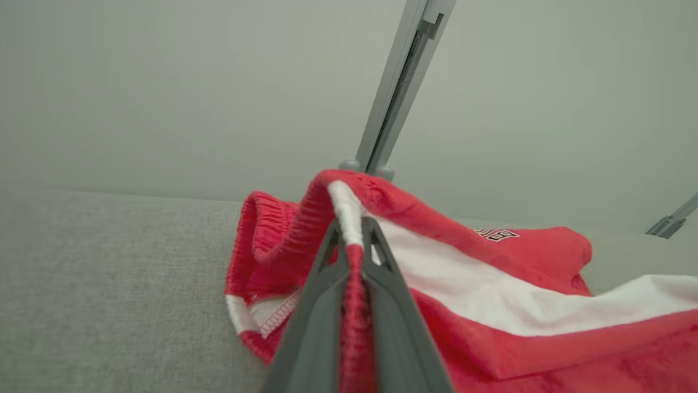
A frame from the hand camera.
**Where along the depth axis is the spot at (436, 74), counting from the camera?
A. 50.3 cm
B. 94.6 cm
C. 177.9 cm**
A

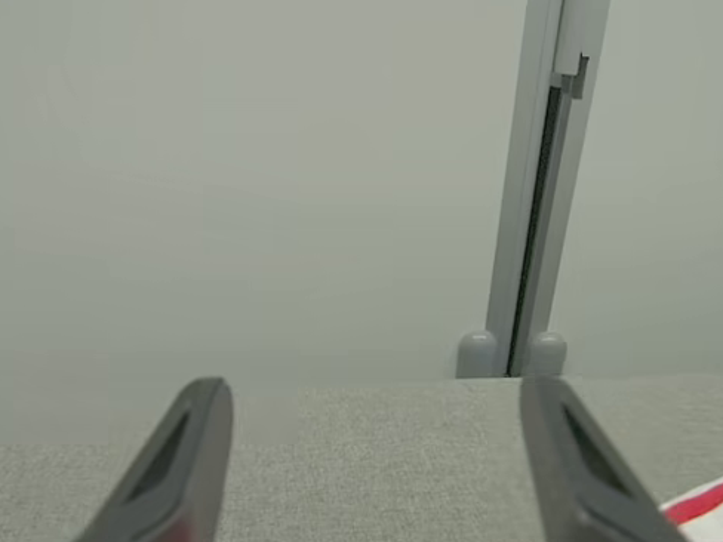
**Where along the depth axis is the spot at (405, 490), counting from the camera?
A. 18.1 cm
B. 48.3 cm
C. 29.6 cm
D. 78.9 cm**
C

